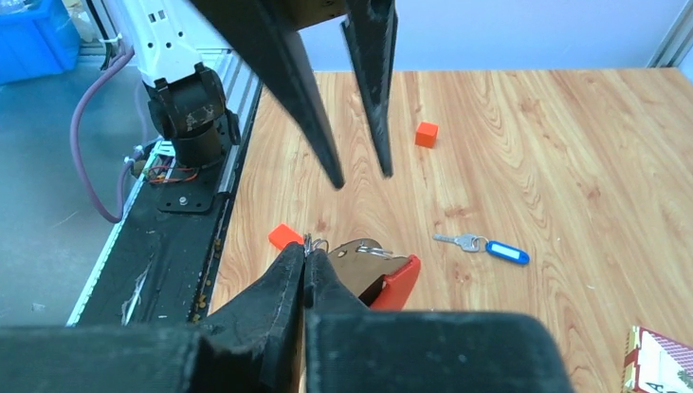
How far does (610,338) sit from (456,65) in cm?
55.0

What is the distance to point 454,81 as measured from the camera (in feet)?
2.321

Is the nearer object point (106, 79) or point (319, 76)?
point (106, 79)

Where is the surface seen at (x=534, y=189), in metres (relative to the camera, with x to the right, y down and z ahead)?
(0.244, -0.009, 0.543)

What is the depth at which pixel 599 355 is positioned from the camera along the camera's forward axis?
15.73 inches

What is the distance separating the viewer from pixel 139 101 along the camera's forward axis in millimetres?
671

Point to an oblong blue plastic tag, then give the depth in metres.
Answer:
(485, 249), 0.478 metres

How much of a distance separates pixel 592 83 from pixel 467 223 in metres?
0.394

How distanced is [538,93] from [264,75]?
65.0cm

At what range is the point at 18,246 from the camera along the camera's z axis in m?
0.474

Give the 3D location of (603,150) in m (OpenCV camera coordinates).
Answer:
(0.362, -0.065, 0.593)

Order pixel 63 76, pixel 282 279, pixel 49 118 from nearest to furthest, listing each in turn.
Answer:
pixel 282 279 < pixel 49 118 < pixel 63 76

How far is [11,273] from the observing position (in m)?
0.448

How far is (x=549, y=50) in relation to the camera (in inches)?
30.29

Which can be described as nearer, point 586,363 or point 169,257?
point 586,363

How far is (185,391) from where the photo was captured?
0.107 feet

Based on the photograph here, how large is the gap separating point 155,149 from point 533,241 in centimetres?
53.0

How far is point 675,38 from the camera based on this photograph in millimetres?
741
